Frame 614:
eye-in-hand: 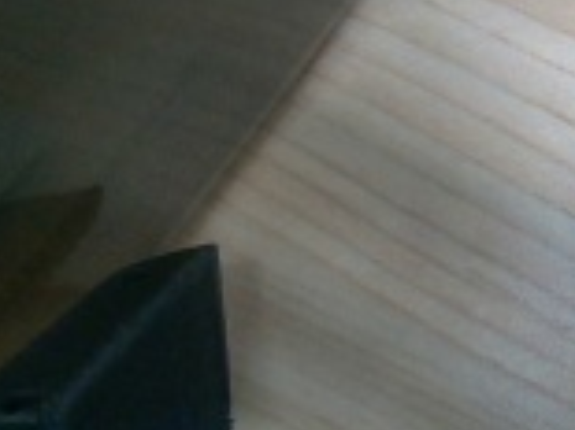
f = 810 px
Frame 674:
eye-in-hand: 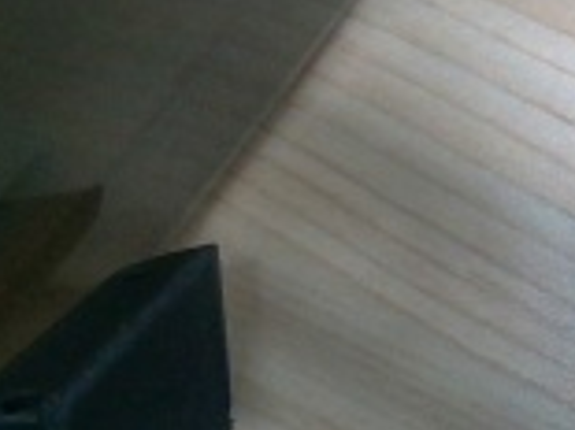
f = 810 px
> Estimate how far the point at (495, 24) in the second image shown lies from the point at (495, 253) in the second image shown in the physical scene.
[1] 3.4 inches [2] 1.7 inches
2
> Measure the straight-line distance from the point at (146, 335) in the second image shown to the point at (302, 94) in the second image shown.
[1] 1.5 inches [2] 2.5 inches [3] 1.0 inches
2
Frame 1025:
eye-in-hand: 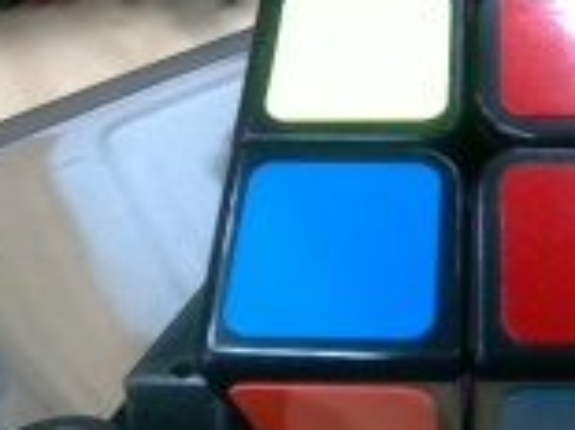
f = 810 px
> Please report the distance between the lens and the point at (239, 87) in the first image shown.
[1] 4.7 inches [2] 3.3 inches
1
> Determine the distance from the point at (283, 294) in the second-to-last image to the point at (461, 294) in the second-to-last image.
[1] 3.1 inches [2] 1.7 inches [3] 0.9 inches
3
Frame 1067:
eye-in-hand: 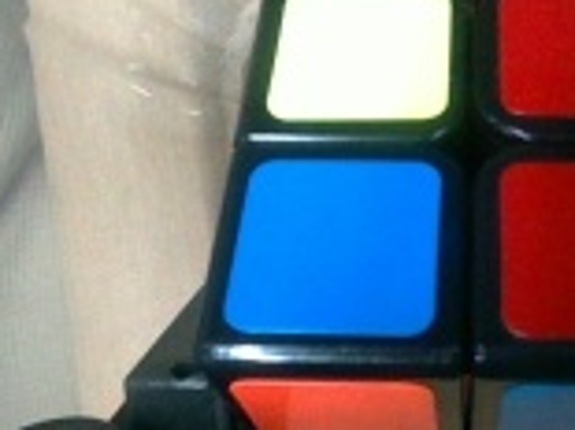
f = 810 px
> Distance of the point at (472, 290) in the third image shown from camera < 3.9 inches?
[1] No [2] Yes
2
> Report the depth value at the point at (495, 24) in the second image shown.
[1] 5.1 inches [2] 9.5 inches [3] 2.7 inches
1
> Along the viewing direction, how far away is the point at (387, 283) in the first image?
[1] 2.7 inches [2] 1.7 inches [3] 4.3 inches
3
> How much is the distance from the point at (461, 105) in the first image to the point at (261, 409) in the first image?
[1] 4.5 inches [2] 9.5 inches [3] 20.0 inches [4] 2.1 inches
4
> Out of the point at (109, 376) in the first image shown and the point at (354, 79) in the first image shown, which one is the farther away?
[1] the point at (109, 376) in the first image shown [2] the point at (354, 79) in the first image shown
2
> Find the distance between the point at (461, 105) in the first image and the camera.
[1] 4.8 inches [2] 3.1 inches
1
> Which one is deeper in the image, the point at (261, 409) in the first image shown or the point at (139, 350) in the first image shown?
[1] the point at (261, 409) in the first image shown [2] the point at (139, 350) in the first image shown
1
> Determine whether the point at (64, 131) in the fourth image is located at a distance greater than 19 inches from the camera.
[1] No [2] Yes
1
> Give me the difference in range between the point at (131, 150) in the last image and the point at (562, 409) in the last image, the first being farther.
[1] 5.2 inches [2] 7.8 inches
1
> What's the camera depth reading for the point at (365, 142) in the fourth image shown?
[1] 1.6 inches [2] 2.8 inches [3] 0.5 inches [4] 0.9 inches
2
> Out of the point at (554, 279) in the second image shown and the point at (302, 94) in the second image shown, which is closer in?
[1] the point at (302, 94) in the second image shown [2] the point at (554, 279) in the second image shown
2
